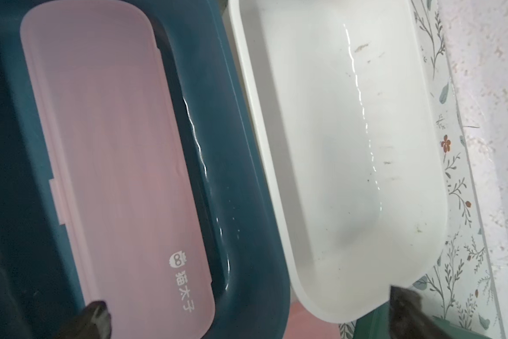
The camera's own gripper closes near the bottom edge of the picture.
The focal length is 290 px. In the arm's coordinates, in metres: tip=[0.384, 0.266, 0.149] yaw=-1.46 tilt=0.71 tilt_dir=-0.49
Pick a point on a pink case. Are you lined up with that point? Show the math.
Pink case: pixel (116, 191)
Going straight down, the gripper lands at: (181, 251)
Gap right in the picture ≈ -0.041 m
Gap up in the picture ≈ 0.037 m
Picture right, in the arm's axes = (cos(yaw), sin(yaw)) = (cos(-1.46), sin(-1.46)) = (0.111, -0.994)
Picture up, in the arm's axes = (-sin(yaw), cos(yaw)) = (0.994, 0.111)
Move = gap right × picture right + gap up × picture up = -0.041 × (0.111, -0.994) + 0.037 × (0.994, 0.111) = (0.032, 0.045) m
Target = tip + move = (0.384, 0.266) + (0.032, 0.045) = (0.416, 0.311) m
Length of the move = √(0.032² + 0.045²) = 0.055 m
Lined up (within 0.02 m)? 0.055 ≥ 0.02, so no
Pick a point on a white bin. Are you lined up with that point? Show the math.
White bin: pixel (333, 124)
Going straight down, the gripper lands at: (181, 251)
Gap right in the picture ≈ 0.148 m
Gap up in the picture ≈ 0.097 m
Picture right, in the arm's axes = (cos(yaw), sin(yaw)) = (cos(-1.46), sin(-1.46)) = (0.111, -0.994)
Picture up, in the arm's axes = (-sin(yaw), cos(yaw)) = (0.994, 0.111)
Move = gap right × picture right + gap up × picture up = 0.148 × (0.111, -0.994) + 0.097 × (0.994, 0.111) = (0.113, -0.136) m
Target = tip + move = (0.384, 0.266) + (0.113, -0.136) = (0.497, 0.130) m
Length of the move = √(0.113² + (-0.136)²) = 0.177 m
Lined up (within 0.02 m)? 0.177 ≥ 0.02, so no
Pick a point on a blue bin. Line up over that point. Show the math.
Blue bin: pixel (243, 214)
Going straight down, the gripper lands at: (181, 251)
Gap right in the picture ≈ 0.038 m
Gap up in the picture ≈ 0.023 m
Picture right, in the arm's axes = (cos(yaw), sin(yaw)) = (cos(-1.46), sin(-1.46)) = (0.111, -0.994)
Picture up, in the arm's axes = (-sin(yaw), cos(yaw)) = (0.994, 0.111)
Move = gap right × picture right + gap up × picture up = 0.038 × (0.111, -0.994) + 0.023 × (0.994, 0.111) = (0.027, -0.035) m
Target = tip + move = (0.384, 0.266) + (0.027, -0.035) = (0.411, 0.231) m
Length of the move = √(0.027² + (-0.035)²) = 0.044 m
Already lined up (within 0.02 m)? 0.044 ≥ 0.02, so no
